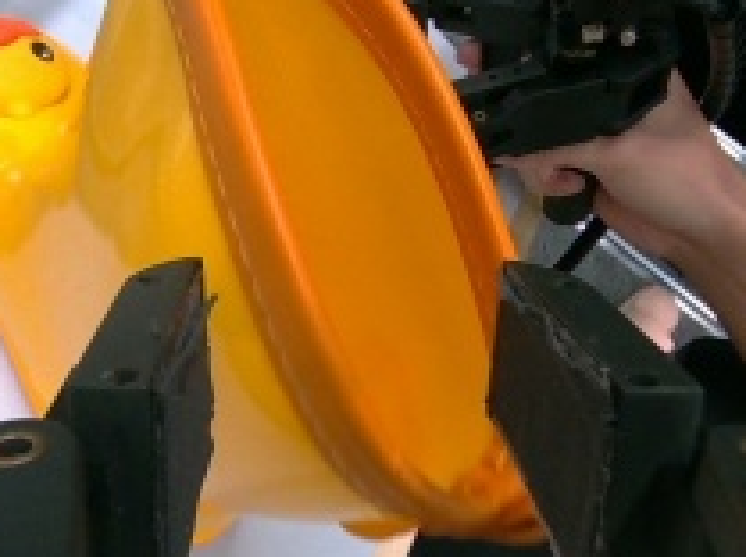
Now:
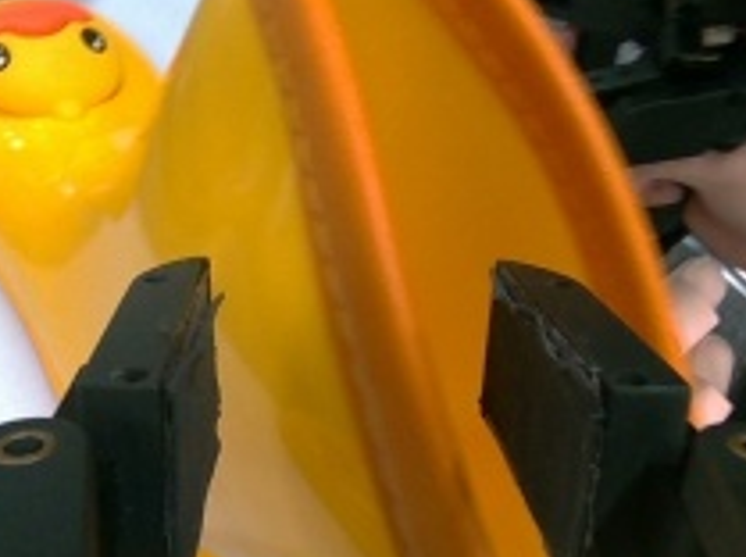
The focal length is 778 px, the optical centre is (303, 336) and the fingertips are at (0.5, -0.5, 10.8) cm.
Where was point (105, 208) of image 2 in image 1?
[50, 195]
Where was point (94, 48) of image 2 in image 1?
[43, 57]
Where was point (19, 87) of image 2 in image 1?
out of view
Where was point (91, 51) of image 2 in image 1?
[40, 60]
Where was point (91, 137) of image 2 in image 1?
[40, 132]
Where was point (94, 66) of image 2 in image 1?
[43, 72]
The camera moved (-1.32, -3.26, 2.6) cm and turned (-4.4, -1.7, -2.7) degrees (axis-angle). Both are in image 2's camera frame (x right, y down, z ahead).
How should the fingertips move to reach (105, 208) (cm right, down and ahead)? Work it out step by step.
Match in image 1: (50, 195)
Lens distortion: small
Corrected for the turn = (50, 195) rotated by (4.4, 1.7, 2.7) degrees = (79, 122)
Disparity in y = 122 − 208 = -86 px
Pixels from centre = 122 − 336 = -214 px
Depth = (focal length × move down − pixels from centre × move ahead) ÷ disparity = (778 × (-3.26) − (-214) × 2.6) ÷ (-86) = (-2536.28 − (-556.4)) ÷ (-86) = -1979.88 ÷ (-86) = 23.0 cm
Right of the camera = (x − centre x) × depth ÷ focal length = (105 − 303) × 23.0 ÷ 778 = -5.9 cm
Down from the camera = (y − centre y) × depth ÷ focal length = (208 − 336) × 23.0 ÷ 778 = -3.8 cm
Offset = (right, down, depth) − fingertips = (-5.9, -3.8, 23.0) − (0.5, -0.5, 10.8) = (-6.4, -3.3, 12.2) cm
Between the fingers? no
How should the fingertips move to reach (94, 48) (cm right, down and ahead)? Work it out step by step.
Match in image 1: (43, 57)
Lens distortion: small
Corrected for the turn = (43, 57) rotated by (4.4, 1.7, 2.7) degrees = (76, -21)
Disparity in y = -21 − 48 = -69 px
Pixels from centre = -21 − 336 = -357 px
Depth = (focal length × move down − pixels from centre × move ahead) ÷ disparity = (778 × (-3.26) − (-357) × 2.6) ÷ (-69) = (-2536.28 − (-928.2)) ÷ (-69) = -1608.08 ÷ (-69) = 23.3 cm
Right of the camera = (x − centre x) × depth ÷ focal length = (94 − 303) × 23.3 ÷ 778 = -6.3 cm
Down from the camera = (y − centre y) × depth ÷ focal length = (48 − 336) × 23.3 ÷ 778 = -8.6 cm
Offset = (right, down, depth) − fingertips = (-6.3, -8.6, 23.3) − (0.5, -0.5, 10.8) = (-6.8, -8.1, 12.5) cm
Between the fingers? no
